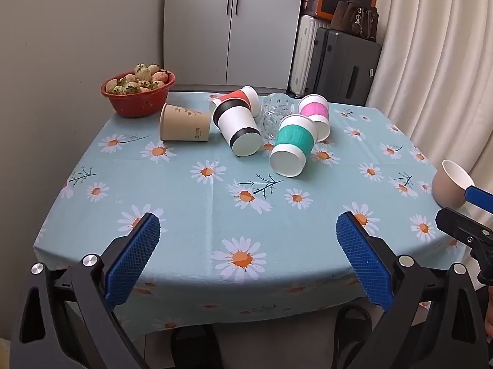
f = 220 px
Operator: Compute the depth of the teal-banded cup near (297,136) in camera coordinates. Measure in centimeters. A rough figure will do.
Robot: Looks like 34 centimeters.
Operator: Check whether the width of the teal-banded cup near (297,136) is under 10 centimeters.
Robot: Yep
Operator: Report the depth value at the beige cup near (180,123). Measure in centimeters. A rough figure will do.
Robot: The camera is 36 centimeters from the beige cup near (180,123).
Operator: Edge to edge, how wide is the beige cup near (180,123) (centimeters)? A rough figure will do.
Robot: Approximately 6 centimeters.
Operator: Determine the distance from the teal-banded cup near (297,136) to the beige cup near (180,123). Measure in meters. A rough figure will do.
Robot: ~0.20 meters
